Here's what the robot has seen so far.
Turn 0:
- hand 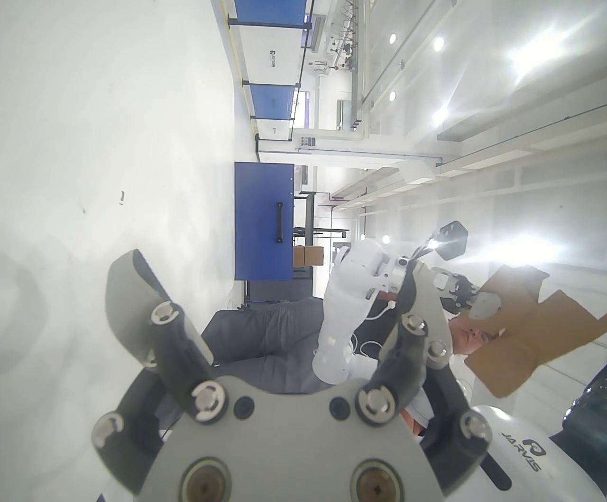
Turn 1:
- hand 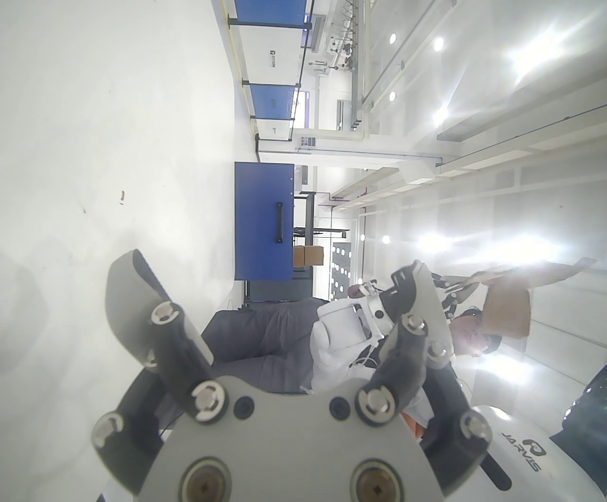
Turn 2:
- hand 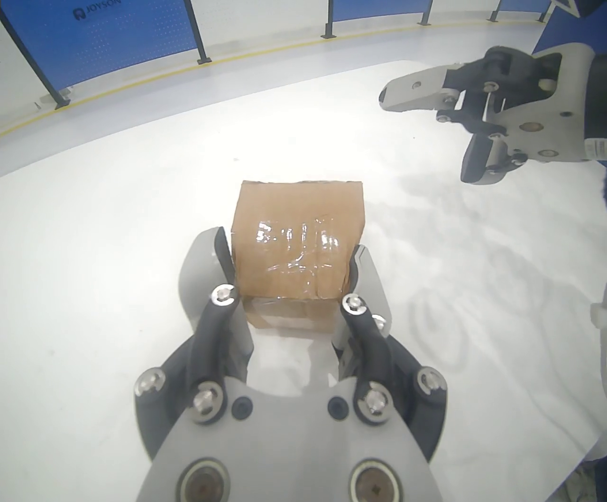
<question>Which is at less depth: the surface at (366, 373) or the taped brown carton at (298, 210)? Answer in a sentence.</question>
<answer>I'd say the surface at (366, 373).</answer>
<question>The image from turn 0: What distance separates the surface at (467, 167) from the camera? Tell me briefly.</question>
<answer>4.64 m from the camera.</answer>
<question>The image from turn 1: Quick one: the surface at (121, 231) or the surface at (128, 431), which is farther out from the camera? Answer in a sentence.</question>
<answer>The surface at (121, 231) is further.</answer>
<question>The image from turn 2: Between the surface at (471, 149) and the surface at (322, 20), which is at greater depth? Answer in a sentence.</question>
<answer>The more distant is the surface at (322, 20).</answer>
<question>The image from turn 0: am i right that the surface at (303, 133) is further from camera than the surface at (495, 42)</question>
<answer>yes</answer>
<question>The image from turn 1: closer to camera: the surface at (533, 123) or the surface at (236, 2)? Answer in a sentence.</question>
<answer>The nearer one is the surface at (236, 2).</answer>
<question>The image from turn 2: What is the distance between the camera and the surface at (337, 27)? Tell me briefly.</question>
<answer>Approximately 2.39 m.</answer>
